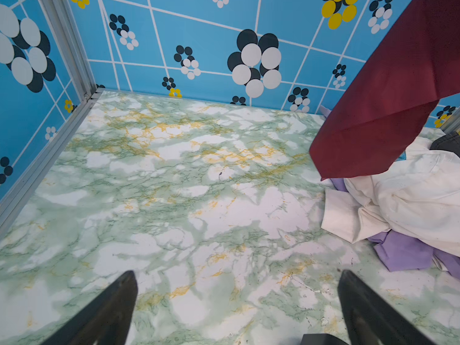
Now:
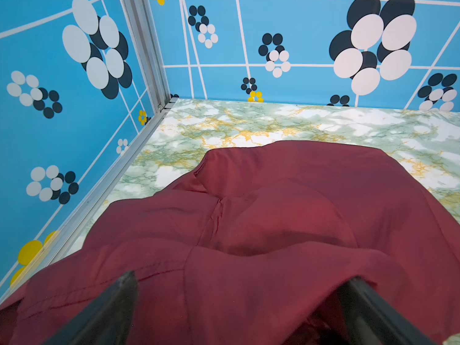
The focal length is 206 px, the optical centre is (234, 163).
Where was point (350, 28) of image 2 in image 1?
[239, 50]
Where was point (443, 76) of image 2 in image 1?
[301, 89]
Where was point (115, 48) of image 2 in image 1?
[37, 46]
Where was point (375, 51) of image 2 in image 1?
[258, 68]
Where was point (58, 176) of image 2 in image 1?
out of view
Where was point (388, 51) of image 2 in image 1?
[266, 70]
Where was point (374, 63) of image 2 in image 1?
[258, 76]
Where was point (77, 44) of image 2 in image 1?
[1, 47]
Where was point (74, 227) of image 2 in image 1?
[17, 200]
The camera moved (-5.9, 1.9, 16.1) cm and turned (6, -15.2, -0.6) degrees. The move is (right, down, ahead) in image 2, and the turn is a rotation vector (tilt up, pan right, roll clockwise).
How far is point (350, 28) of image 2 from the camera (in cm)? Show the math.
In image 1: (239, 50)
Lens distortion: small, but non-square pixels can throw off triangulation
Depth ≈ 40.0 cm
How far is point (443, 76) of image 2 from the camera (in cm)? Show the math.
In image 1: (301, 89)
Lens distortion: small, but non-square pixels can throw off triangulation
Depth ≈ 42.5 cm
